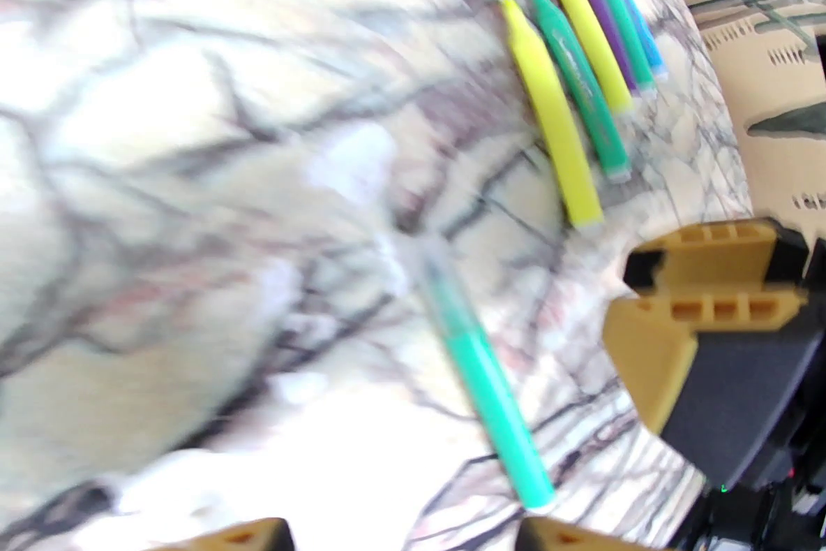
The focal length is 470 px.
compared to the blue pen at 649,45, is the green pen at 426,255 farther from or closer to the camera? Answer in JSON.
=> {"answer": "closer"}
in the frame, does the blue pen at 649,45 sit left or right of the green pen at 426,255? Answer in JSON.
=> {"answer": "right"}
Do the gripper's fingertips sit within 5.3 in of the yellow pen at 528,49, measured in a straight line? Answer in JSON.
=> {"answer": false}
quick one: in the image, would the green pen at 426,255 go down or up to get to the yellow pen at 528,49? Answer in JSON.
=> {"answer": "up"}
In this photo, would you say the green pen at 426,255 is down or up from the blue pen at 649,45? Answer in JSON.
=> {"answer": "down"}
